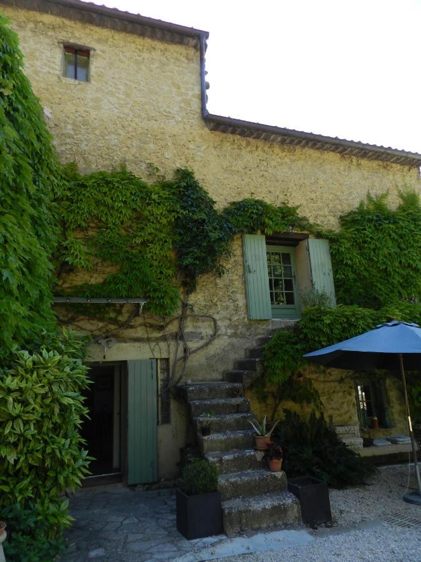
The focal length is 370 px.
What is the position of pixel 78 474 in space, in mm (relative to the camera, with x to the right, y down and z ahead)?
(-1161, 1700, 3242)

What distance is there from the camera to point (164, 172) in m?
6.76

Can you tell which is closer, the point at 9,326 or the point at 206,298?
the point at 9,326

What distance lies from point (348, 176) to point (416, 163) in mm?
2005

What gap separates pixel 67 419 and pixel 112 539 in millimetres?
1469

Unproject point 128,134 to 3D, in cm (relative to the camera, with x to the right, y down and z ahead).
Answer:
(-148, -265, 669)

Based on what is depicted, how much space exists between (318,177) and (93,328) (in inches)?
216

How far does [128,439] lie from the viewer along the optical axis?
5477 mm

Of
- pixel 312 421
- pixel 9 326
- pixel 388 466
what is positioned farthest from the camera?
pixel 388 466

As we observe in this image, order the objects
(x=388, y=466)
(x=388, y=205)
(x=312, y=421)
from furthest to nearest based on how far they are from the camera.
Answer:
(x=388, y=205), (x=388, y=466), (x=312, y=421)

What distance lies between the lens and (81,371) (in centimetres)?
352

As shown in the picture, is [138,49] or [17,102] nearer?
[17,102]

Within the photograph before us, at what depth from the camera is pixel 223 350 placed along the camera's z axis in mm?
6344

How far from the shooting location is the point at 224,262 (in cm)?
673

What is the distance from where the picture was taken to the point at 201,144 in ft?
23.4

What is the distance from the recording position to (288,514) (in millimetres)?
3877

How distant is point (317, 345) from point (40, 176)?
459 cm

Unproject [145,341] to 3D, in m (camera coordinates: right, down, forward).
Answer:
(-1.05, 0.98, 5.95)

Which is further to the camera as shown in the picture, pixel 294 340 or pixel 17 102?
pixel 294 340

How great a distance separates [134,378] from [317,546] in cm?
330

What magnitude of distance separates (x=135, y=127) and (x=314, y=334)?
4830 mm

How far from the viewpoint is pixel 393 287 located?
747 centimetres

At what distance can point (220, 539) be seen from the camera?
3.60 m
